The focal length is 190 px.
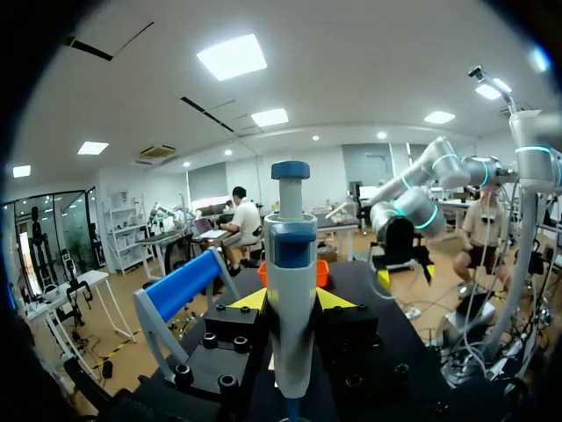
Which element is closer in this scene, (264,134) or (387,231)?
(387,231)

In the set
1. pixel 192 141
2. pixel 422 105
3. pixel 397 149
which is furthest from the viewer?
pixel 397 149

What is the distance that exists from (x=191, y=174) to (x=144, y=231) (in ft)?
9.19

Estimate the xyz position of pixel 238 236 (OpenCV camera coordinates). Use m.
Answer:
(-0.787, 0.269, 2.810)

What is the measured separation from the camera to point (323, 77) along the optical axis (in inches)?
74.89

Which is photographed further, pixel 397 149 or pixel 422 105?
pixel 397 149

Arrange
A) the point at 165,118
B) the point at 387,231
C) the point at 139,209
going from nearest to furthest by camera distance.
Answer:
the point at 387,231
the point at 165,118
the point at 139,209

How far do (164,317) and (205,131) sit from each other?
3.71 m

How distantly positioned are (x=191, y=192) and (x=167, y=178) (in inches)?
43.14

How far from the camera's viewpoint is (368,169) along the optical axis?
529.8 centimetres

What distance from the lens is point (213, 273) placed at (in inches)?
17.68

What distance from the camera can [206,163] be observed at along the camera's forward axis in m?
5.44

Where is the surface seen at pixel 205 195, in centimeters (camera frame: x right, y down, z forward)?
(-286.6, -81.6, 586.5)

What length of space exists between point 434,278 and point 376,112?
3170mm

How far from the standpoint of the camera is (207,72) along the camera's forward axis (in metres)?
1.43

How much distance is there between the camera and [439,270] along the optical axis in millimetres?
1867

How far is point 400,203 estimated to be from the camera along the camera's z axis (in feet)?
1.62

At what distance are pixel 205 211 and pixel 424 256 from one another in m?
6.23

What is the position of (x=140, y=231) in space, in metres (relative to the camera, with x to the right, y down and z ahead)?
(-3.888, 0.314, 3.711)

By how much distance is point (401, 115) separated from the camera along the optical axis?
3003 mm

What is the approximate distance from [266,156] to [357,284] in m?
5.36

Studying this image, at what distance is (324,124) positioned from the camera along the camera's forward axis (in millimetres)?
3685

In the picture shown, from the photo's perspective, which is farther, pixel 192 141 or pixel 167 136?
pixel 192 141
